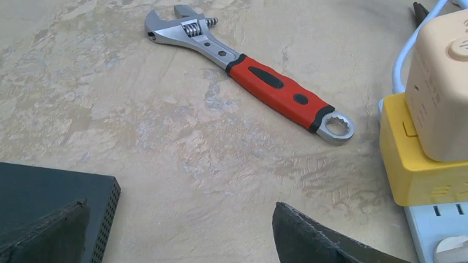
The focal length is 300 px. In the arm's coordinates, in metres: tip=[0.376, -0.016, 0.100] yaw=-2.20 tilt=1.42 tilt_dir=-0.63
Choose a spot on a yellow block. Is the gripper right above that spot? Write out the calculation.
Yellow block: at (428, 181)
Spot straight below the gripper: (187, 255)
Offset right in the picture ≈ 0.150 m
Offset up in the picture ≈ 0.028 m
Picture right, in the arm's axes = (cos(yaw), sin(yaw)) = (cos(-2.20), sin(-2.20)) = (-0.589, -0.808)
Picture up, in the arm's axes = (-sin(yaw), cos(yaw)) = (0.808, -0.589)
Move = offset right * picture right + offset up * picture up = 0.150 * (-0.589, -0.808) + 0.028 * (0.808, -0.589) = (-0.066, -0.138) m
Goal = tip + move = (0.376, -0.016) + (-0.066, -0.138) = (0.310, -0.154) m
Distance to move = sqrt((-0.066)^2 + (-0.138)^2) = 0.153 m
Lined up (within 0.02 m)? 0.153 >= 0.02, so no
